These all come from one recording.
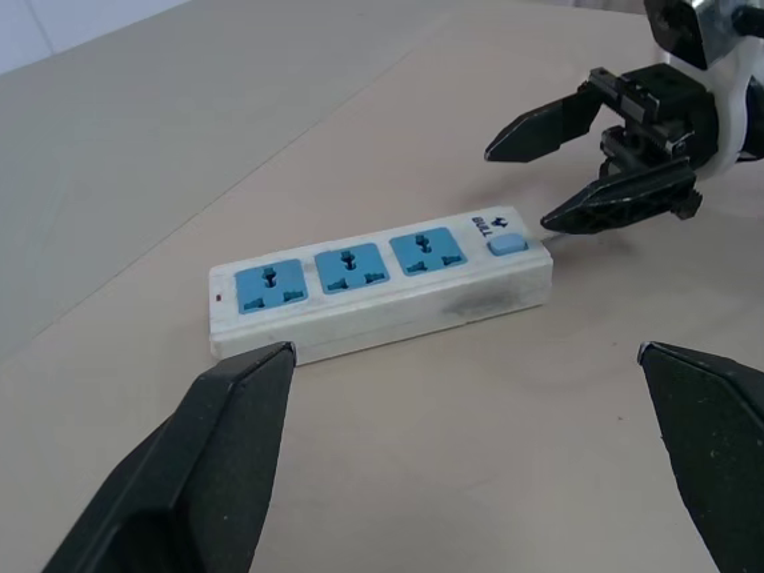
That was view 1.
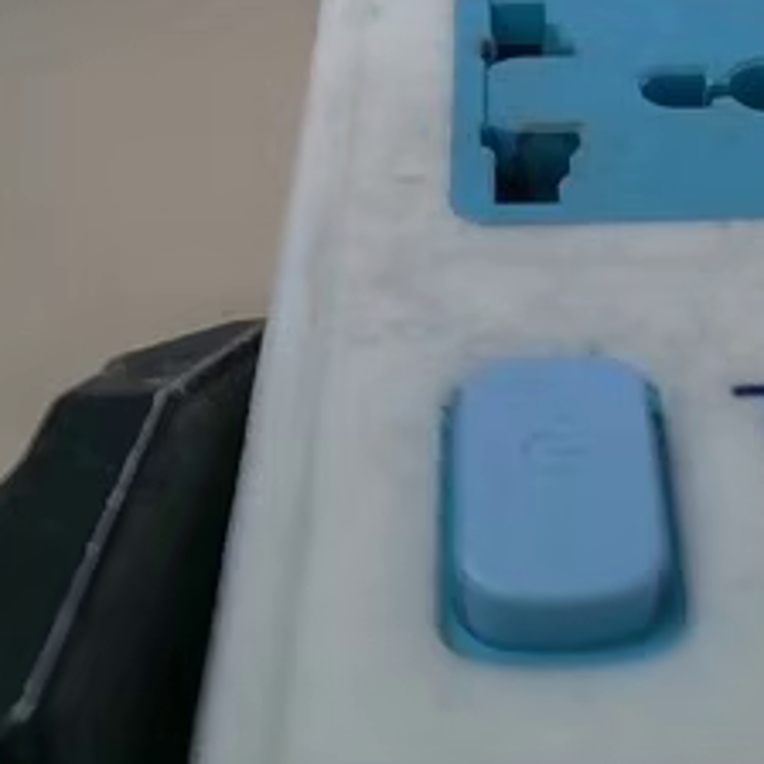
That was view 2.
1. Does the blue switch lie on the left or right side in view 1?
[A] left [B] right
[B]
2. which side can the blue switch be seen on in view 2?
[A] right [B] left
[A]
